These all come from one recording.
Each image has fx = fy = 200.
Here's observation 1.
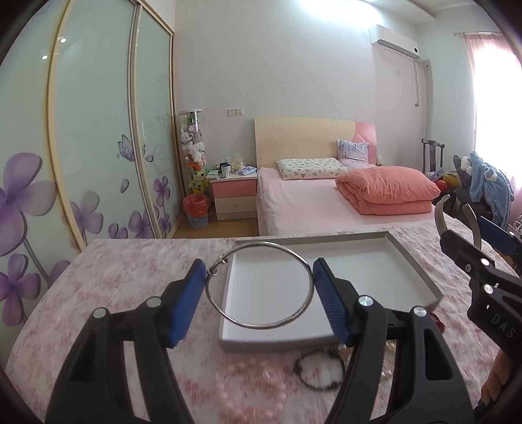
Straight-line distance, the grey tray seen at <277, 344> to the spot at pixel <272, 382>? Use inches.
about 1.9 inches

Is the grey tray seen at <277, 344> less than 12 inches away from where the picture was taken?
yep

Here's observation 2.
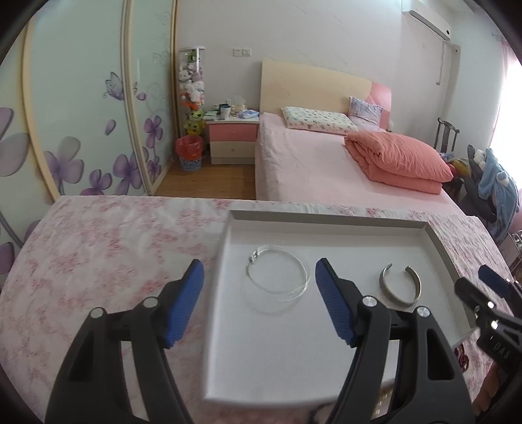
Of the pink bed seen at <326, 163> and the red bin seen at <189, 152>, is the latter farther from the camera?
yep

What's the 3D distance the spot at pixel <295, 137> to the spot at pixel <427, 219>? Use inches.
about 48.0 inches

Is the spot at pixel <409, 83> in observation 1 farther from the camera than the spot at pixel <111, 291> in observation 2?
yep

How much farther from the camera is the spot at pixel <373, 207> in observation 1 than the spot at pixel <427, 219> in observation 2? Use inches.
31.5 inches

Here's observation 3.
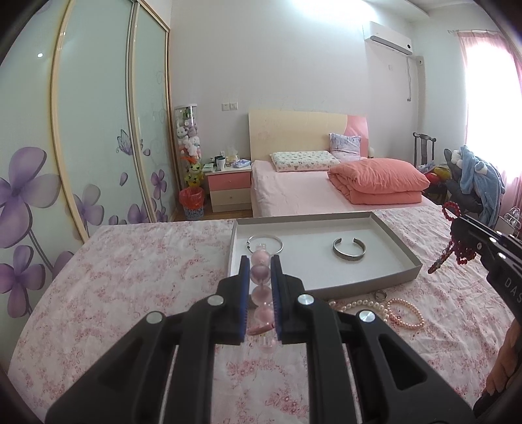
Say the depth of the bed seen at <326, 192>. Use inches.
about 55.6 inches

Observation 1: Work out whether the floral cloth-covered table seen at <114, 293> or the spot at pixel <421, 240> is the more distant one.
the spot at pixel <421, 240>

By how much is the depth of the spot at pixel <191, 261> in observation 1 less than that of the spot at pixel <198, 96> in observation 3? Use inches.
59.6 inches

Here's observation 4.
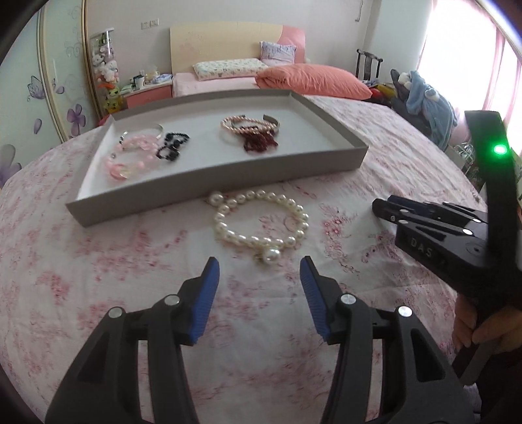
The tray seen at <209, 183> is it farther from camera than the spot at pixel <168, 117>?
nope

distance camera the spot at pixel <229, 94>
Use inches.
about 11.6 inches

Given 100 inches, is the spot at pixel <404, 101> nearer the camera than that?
yep

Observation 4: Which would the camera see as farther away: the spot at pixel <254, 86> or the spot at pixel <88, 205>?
the spot at pixel <254, 86>

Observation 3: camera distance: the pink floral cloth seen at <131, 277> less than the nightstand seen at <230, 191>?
yep

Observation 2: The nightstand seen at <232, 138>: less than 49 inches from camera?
nope

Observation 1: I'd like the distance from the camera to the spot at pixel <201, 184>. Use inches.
about 80.5 inches

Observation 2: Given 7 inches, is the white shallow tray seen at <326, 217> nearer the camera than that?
nope

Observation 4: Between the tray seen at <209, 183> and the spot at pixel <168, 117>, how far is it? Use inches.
about 7.7 inches

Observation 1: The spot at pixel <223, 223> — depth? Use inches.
about 79.9 inches

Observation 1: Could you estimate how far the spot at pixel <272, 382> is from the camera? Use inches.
about 6.4 inches

